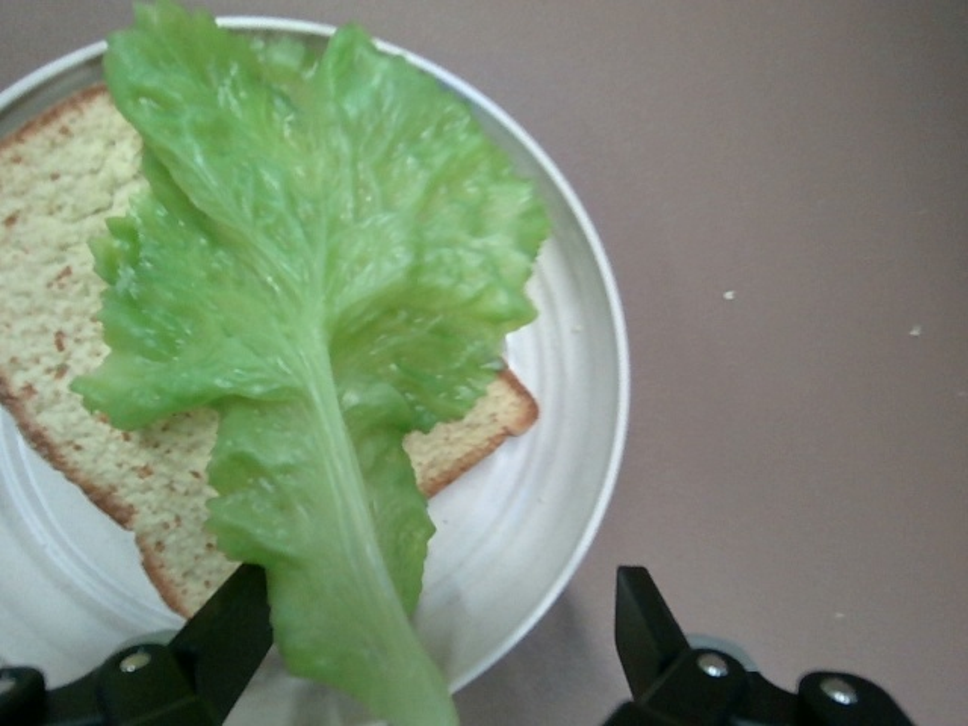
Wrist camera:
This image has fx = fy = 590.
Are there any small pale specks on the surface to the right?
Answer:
Yes, there are.
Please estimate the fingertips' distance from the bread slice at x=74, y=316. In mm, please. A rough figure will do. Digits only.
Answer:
120
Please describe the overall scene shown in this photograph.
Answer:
A white plate holding a slice of bread topped with a green lettuce leaf rests on a plain brownish-grey surface. Two black gripper fingers with visible screws extend into view from the bottom edge. A few tiny pale specks are scattered on the surface to the right.
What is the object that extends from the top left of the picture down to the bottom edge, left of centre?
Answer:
It is a leaf of green lettuce.
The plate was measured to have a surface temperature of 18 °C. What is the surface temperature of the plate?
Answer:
The surface temperature of the plate is 18 °C.
